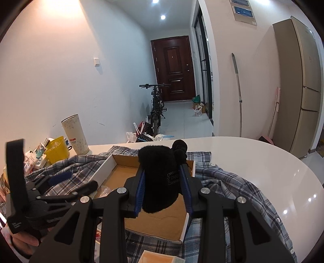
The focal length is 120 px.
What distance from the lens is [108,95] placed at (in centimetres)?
133.2

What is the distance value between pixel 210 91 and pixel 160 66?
2.14 m

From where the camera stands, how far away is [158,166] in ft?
0.36

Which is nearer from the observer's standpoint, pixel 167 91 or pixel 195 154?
pixel 195 154

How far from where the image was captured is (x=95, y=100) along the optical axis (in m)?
1.10

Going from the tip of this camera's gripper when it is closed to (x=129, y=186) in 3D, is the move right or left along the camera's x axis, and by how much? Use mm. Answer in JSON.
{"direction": "left", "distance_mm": 24}

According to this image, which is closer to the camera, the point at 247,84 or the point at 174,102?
the point at 247,84

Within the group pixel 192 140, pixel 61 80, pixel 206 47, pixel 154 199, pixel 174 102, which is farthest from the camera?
pixel 174 102

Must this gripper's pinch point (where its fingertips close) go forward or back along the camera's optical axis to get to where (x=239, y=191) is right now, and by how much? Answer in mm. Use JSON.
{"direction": "forward", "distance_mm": 62}

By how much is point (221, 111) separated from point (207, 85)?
1103 millimetres

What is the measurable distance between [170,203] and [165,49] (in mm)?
4189

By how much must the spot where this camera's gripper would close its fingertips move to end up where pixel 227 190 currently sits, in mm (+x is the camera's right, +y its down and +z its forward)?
(132, 77, 81)

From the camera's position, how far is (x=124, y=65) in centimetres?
166.7

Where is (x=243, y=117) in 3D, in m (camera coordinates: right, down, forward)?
(1.004, -0.219, 1.272)

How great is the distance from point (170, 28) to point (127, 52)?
2.28m

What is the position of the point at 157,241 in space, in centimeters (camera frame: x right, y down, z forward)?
(-0.8, 18.8, 16.0)

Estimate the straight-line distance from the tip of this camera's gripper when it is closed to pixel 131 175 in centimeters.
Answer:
21.7

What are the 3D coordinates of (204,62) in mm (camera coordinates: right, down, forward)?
(867, -1456, 2093)

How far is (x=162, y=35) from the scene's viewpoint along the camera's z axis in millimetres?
3010

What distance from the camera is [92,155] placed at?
36.8cm

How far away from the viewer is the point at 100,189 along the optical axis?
0.907ft

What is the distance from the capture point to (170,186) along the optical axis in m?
0.11

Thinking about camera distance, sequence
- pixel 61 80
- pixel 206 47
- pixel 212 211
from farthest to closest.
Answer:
pixel 206 47 → pixel 61 80 → pixel 212 211

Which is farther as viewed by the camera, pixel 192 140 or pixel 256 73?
pixel 256 73

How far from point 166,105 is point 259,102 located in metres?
2.82

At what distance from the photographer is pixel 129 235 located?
0.17 m

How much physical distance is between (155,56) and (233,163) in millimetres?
4056
